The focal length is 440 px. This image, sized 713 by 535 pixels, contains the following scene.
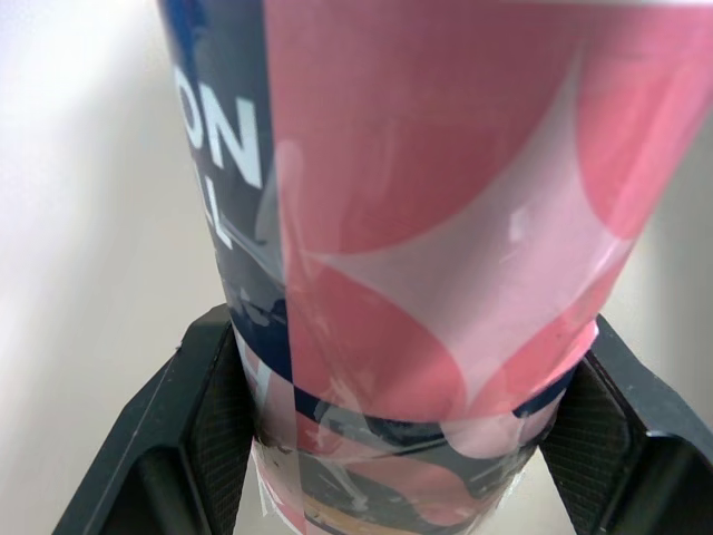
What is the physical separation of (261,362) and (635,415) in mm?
52

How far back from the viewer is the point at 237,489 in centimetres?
7.4

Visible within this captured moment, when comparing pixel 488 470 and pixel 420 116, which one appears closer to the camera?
pixel 420 116

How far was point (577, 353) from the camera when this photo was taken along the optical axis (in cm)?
6.4

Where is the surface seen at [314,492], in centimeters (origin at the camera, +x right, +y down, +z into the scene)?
(-0.7, 3.7, 7.2)

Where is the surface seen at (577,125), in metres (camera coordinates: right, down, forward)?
(0.024, -0.015, 0.046)

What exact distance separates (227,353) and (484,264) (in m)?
0.042

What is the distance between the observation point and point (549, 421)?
0.070 metres

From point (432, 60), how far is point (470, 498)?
0.064m

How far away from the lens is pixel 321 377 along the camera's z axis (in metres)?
0.057

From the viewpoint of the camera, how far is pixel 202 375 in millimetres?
65

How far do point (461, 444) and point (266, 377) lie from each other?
0.029 metres

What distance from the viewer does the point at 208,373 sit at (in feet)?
0.213

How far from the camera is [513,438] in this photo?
0.064m

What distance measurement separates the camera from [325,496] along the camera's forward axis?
7.1 cm

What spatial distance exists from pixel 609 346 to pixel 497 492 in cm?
3.1

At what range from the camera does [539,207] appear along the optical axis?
51 millimetres

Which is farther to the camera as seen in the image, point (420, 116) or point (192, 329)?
point (192, 329)

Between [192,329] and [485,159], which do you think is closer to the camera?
[485,159]

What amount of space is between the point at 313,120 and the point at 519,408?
0.154 ft

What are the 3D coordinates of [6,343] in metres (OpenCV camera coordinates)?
(-0.136, 0.029, 0.166)
